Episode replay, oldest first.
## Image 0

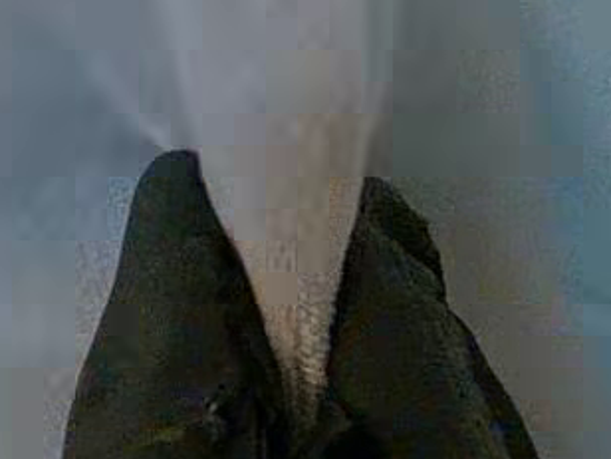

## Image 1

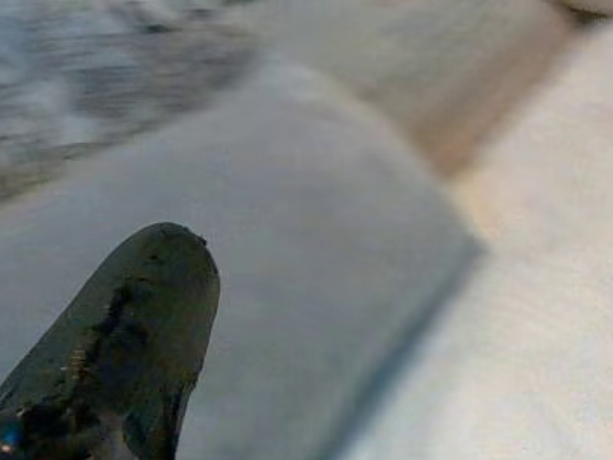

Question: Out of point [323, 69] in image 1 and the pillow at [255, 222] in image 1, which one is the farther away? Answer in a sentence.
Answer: Of point [323, 69] in image 1 and the pillow at [255, 222] in image 1, the more remote from the camera is point [323, 69] in image 1.

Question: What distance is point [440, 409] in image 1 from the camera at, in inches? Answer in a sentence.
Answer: From the look of it, point [440, 409] in image 1 is 14.3 in from the camera.

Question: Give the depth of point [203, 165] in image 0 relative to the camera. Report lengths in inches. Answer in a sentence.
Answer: Relative to the camera, point [203, 165] in image 0 sits at a depth of 2.9 in.

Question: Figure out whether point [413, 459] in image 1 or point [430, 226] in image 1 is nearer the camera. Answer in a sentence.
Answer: Between point [430, 226] in image 1 and point [413, 459] in image 1, the one more in the foreground is point [413, 459] in image 1.

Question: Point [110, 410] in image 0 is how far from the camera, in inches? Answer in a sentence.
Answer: Point [110, 410] in image 0 is at a depth of 2.5 in.

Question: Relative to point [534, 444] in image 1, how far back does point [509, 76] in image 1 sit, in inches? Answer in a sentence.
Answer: The difference in camera distance, point [509, 76] in image 1 minus point [534, 444] in image 1, is 17.9 in.

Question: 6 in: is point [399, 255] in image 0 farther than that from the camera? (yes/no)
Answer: No

